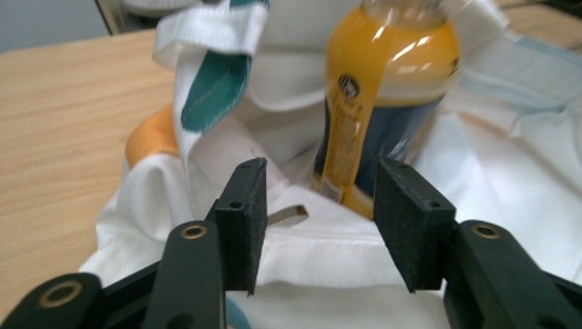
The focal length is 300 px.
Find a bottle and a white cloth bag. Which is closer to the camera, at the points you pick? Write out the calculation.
Bottle: at (393, 47), depth ~ 11.5 cm
White cloth bag: at (497, 151), depth ~ 22.7 cm
Compare the depths: 11.5 < 22.7
Answer: bottle
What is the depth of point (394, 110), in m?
0.128
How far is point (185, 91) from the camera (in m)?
0.159
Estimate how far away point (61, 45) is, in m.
0.361
